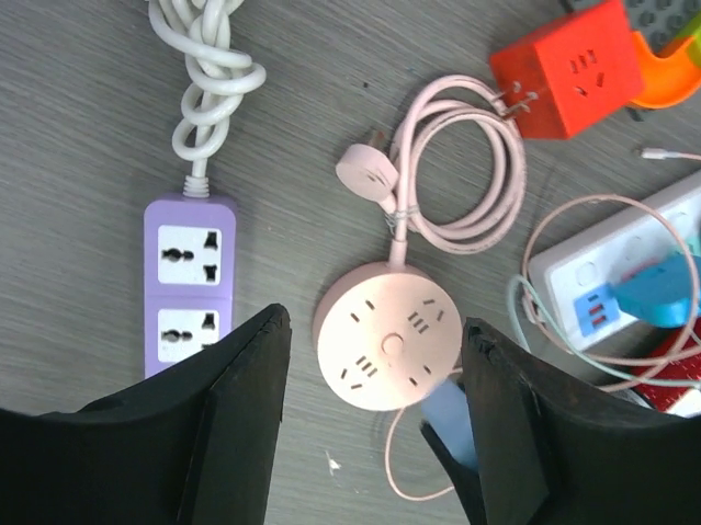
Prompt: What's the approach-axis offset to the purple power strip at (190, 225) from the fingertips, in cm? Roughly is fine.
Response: 11 centimetres

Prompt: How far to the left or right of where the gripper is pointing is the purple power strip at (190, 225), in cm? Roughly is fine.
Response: left: 11 centimetres

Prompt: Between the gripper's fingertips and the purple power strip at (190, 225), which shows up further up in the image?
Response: the purple power strip at (190, 225)

